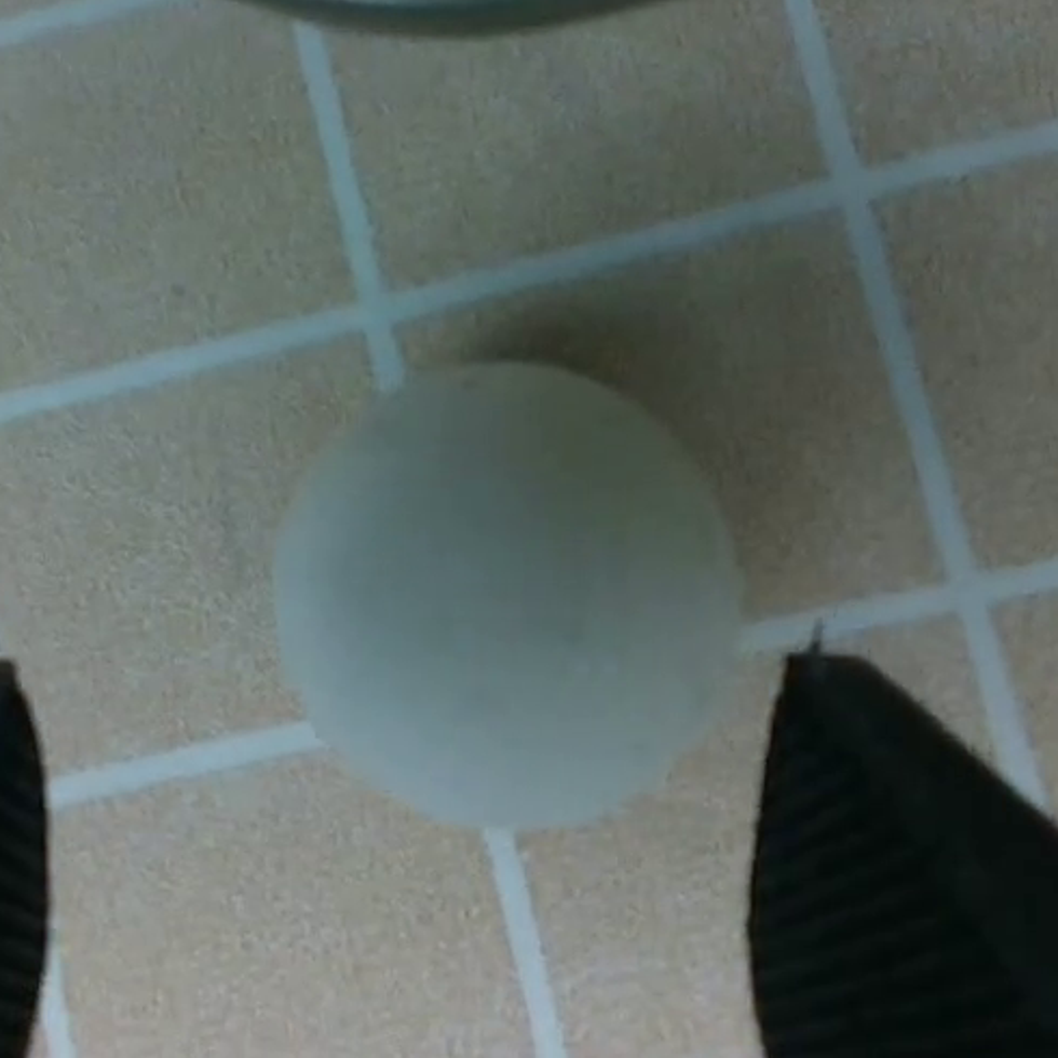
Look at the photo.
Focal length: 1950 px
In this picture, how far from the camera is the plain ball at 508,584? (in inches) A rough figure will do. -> Around 6 inches.
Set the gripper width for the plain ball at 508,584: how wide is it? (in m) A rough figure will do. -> It's about 0.04 metres across.
